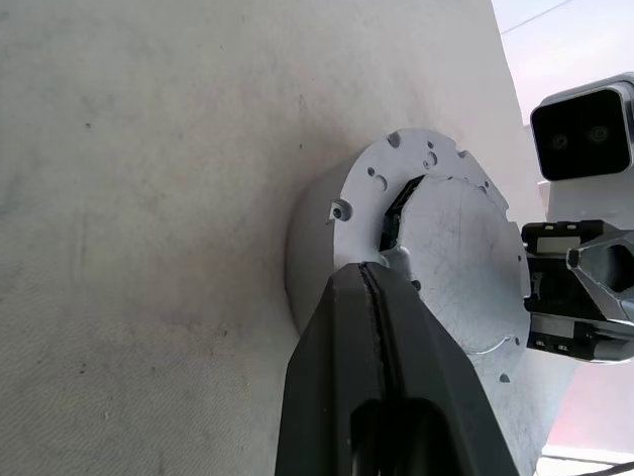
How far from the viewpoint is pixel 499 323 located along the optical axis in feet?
0.45

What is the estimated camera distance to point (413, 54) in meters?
0.26

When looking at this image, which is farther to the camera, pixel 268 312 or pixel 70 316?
pixel 268 312

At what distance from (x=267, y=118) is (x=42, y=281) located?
0.09m

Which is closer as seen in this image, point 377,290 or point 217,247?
point 377,290

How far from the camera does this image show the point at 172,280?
0.355ft

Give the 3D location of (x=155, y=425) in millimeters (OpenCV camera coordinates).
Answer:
(-40, 47, 99)

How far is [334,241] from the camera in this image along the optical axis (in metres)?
0.11

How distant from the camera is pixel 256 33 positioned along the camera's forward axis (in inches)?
5.96

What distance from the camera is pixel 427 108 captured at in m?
0.26

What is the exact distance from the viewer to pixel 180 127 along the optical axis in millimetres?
119

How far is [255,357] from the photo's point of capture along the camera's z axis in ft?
0.41

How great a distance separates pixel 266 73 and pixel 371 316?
115 mm

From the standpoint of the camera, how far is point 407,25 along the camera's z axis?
0.26m

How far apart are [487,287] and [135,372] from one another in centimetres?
11.2

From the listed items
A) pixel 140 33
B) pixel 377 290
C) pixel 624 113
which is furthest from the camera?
pixel 624 113

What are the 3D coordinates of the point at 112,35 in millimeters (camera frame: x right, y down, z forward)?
(-56, -55, 108)

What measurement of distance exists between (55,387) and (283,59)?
0.14m

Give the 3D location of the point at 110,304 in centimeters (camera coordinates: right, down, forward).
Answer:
(-5.0, 1.6, 9.6)

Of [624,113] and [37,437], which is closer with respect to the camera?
[37,437]

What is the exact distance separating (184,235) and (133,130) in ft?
0.10

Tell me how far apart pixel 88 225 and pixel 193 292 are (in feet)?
0.10

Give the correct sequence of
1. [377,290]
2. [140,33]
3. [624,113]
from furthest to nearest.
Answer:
[624,113]
[140,33]
[377,290]
